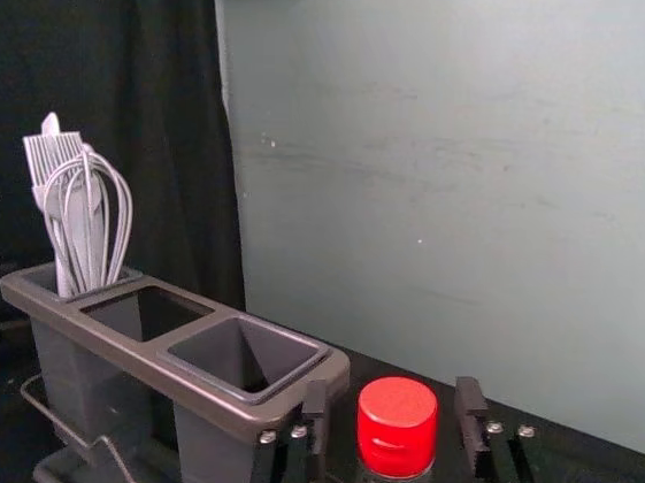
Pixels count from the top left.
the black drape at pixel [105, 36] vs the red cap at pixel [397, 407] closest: The red cap
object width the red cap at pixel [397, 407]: 1.1 inches
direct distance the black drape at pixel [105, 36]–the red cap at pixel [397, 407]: 33.4 inches
